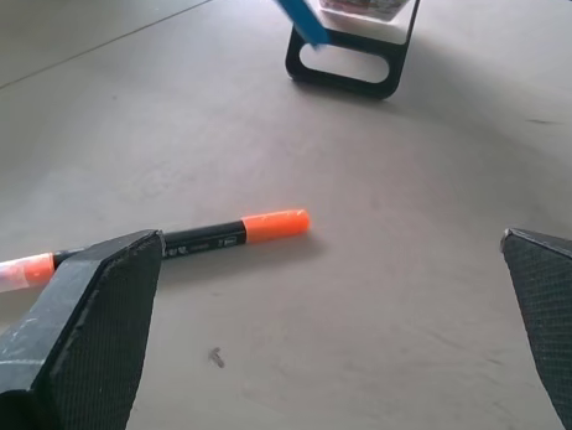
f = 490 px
What's the camera depth reading for the spot at pixel (65,1)? A rough figure will do. 36 cm, roughly.
Please verify whether the lens is less than 40 cm from the spot at pixel (396,166). yes
How far back from the lens is the spot at pixel (289,98)? A rough figure will do. 31 cm from the camera.
Say which is more distant from the camera: the spot at pixel (359,228) or the spot at pixel (426,412). The spot at pixel (359,228) lies farther out.
Work out how far the spot at pixel (92,179) is from the camera's viewpoint. A rough figure will do. Depth: 24 cm.
